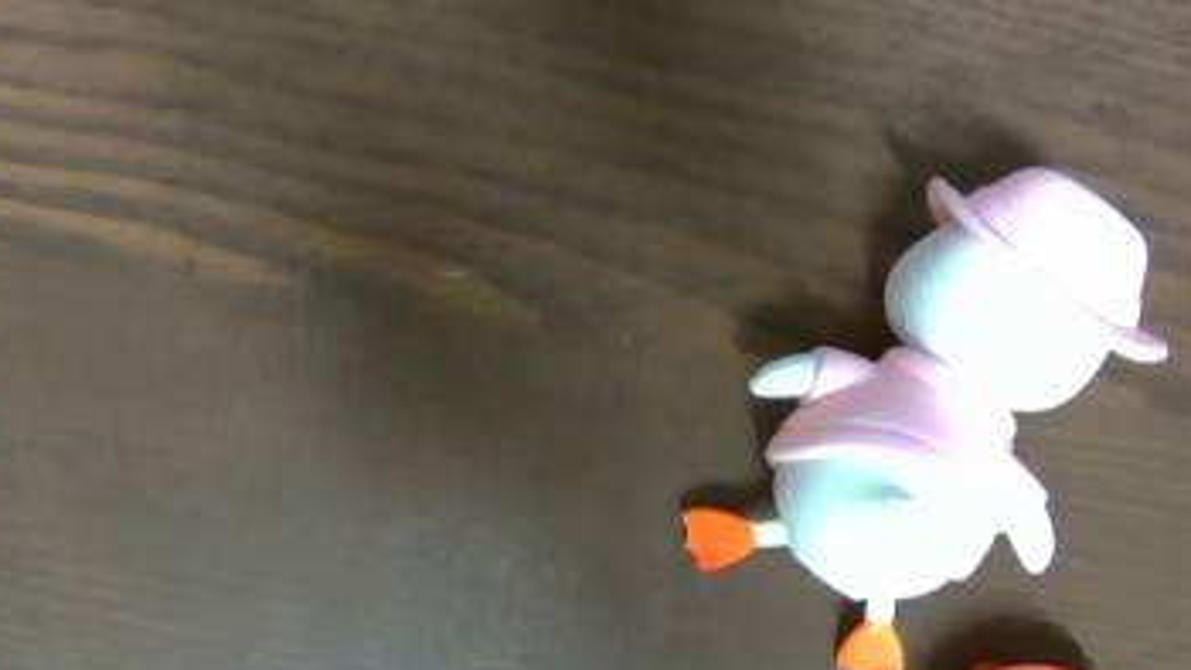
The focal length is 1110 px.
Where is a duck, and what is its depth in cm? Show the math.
Pixel: (906, 488)
Edge pixels: (821, 579), (1098, 197)
Size in the image = sqrt((1098 - 821)^2 + (579 - 197)^2) = 472 px
Actual size ≈ 10.3 cm
Distance from the camera = focal length * actual size / size in the image = 1110 * 10.3 / 472 = 24.2 cm
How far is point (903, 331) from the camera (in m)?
0.260
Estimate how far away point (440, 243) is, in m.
0.281
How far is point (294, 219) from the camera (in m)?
0.279
